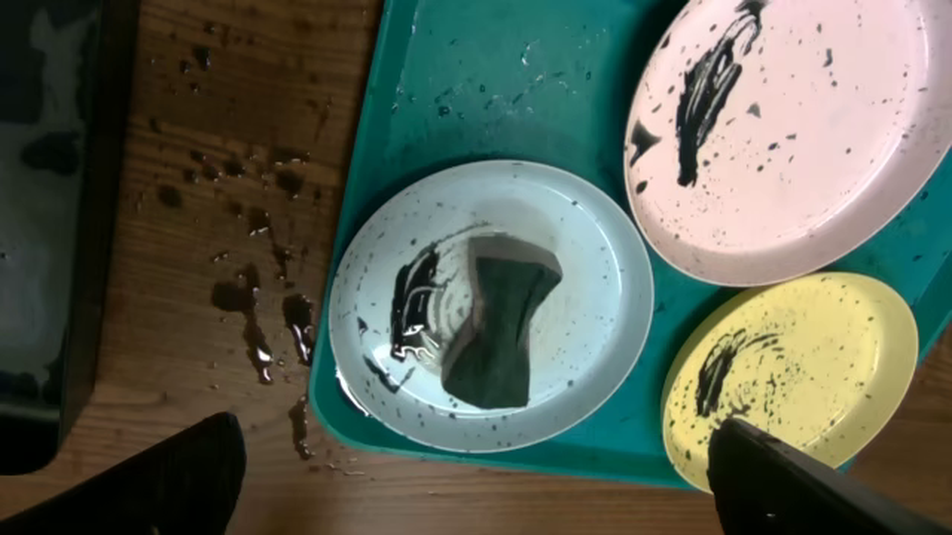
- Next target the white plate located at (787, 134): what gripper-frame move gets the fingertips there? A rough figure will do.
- Right: 173 mm, up: 22 mm and forward: 202 mm
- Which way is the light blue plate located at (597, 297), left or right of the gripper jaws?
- Right
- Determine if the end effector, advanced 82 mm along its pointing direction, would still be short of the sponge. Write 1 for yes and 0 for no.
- 1
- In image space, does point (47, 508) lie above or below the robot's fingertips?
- Below
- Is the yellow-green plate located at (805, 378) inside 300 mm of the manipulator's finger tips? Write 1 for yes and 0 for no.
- 0
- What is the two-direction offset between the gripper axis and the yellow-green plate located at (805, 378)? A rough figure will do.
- Right: 241 mm and down: 155 mm
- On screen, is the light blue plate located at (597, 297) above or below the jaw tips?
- Above
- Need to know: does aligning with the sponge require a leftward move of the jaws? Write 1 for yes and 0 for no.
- 0
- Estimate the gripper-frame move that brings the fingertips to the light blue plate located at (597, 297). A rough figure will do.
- Right: 74 mm, down: 76 mm and forward: 191 mm
